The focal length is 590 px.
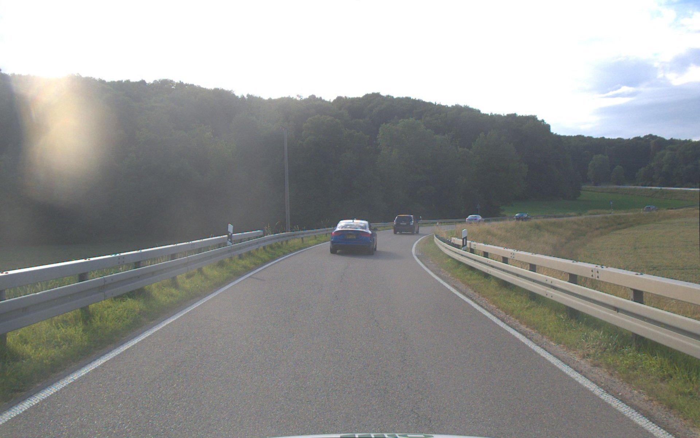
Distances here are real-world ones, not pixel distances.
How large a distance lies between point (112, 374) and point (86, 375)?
28 cm

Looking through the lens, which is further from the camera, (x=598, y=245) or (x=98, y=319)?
(x=598, y=245)

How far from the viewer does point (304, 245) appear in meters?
28.5

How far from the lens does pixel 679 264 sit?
56.2 m

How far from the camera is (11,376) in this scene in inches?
235

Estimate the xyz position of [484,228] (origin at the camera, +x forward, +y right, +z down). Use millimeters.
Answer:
(61203, 13385, 1302)

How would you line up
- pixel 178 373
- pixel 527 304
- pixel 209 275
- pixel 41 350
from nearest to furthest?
pixel 178 373 < pixel 41 350 < pixel 527 304 < pixel 209 275

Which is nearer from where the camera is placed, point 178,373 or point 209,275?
point 178,373

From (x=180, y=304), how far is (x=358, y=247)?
1298cm

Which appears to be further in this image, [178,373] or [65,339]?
[65,339]

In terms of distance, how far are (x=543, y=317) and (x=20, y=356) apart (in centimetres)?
722

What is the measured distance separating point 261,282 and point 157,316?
5.25 meters

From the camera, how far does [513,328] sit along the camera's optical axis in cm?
905

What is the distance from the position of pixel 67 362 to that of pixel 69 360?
0.25 ft

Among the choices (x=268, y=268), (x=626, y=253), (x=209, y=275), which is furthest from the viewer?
(x=626, y=253)

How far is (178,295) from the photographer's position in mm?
11328

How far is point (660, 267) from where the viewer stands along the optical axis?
179 feet

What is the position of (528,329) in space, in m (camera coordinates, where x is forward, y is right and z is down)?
(8.81, 2.59, 1.62)

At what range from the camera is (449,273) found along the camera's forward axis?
17441 millimetres

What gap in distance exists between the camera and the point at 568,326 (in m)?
8.38

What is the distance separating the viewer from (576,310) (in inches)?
305

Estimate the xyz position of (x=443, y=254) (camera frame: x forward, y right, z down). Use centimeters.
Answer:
(2391, 357, 149)

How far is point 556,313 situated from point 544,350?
6.54 feet
